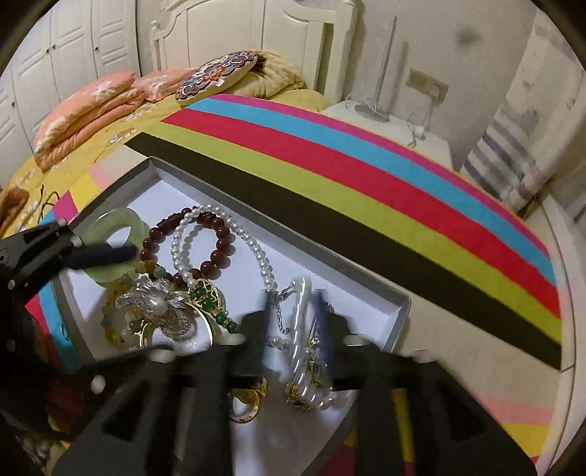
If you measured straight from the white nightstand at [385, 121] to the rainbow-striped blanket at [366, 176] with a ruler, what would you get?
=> Roughly 67.7 cm.
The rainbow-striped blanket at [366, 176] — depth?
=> Roughly 25.3 cm.
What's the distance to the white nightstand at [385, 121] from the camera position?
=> Roughly 73.7 cm.
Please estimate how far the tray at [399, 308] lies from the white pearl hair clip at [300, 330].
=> Roughly 6.8 cm.
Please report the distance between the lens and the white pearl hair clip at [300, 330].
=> Roughly 13.6 cm.
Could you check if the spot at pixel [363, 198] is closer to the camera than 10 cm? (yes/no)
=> No.
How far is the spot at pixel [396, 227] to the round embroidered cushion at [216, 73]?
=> Roughly 81.2 cm.
